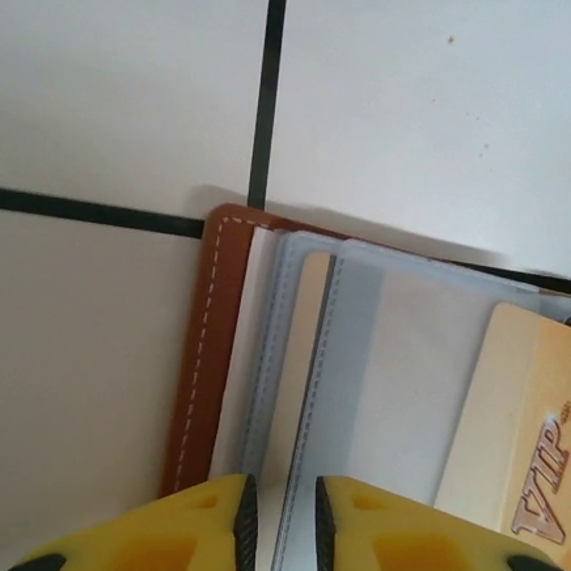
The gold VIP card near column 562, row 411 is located 0.072 m from the end effector's fingertips.
